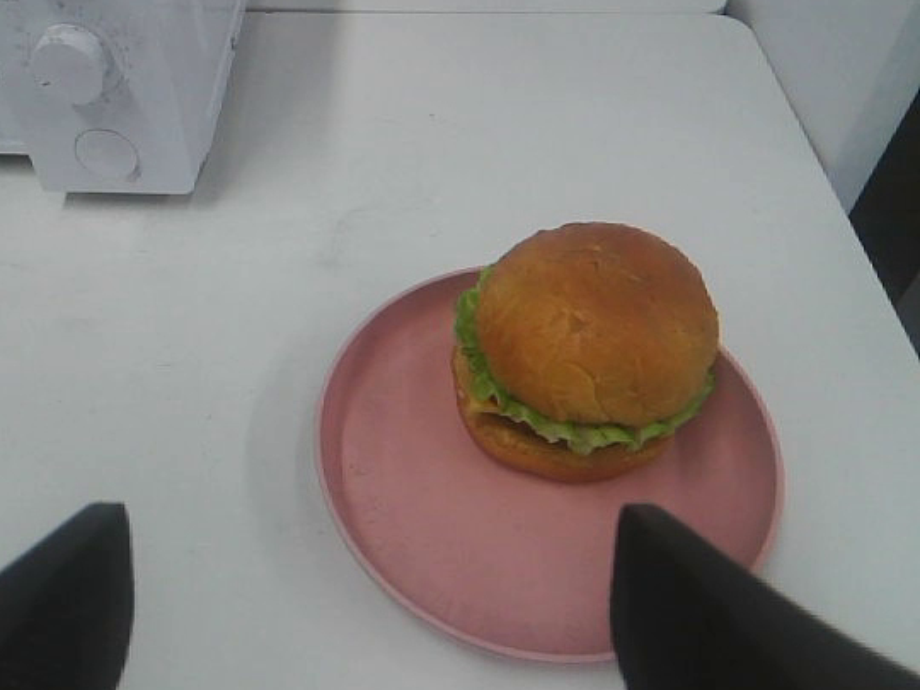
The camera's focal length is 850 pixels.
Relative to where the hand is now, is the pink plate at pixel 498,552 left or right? right
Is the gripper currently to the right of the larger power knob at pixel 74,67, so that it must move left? Yes
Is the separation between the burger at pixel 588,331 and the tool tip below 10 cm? No
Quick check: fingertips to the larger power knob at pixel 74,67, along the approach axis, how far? About 35.6 cm along the axis.
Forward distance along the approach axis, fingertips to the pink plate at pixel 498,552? 21.3 cm from the fingertips.
